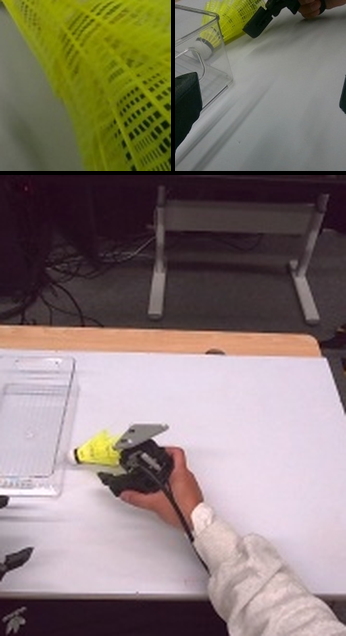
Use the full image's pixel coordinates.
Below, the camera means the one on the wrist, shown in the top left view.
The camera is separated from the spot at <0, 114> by 4.7 inches.
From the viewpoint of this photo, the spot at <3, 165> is 4.4 inches away.
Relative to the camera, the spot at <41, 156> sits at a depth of 4.5 inches.
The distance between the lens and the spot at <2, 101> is 4.8 inches.
